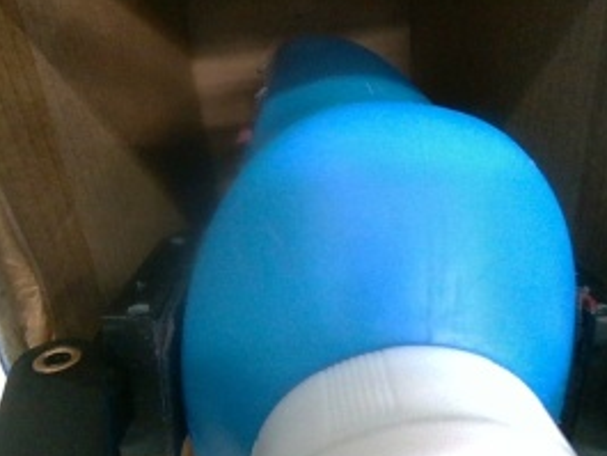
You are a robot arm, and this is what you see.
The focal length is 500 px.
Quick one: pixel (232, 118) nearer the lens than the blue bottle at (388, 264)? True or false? False
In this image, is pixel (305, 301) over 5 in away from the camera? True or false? False
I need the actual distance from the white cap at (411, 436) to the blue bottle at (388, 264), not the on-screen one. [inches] Approx. 0.9 in
